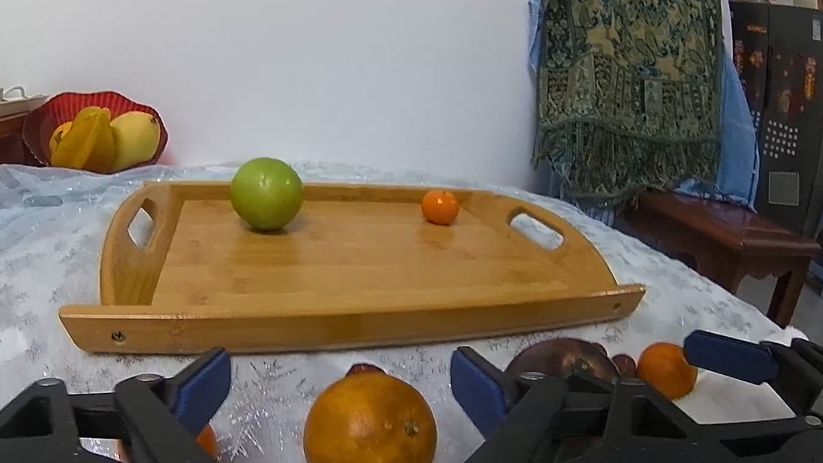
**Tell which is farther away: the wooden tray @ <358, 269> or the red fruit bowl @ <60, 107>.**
the red fruit bowl

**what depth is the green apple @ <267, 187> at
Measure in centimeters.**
35.5 cm

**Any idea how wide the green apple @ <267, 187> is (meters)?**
0.059 m

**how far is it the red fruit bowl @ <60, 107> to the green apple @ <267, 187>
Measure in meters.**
0.492 m

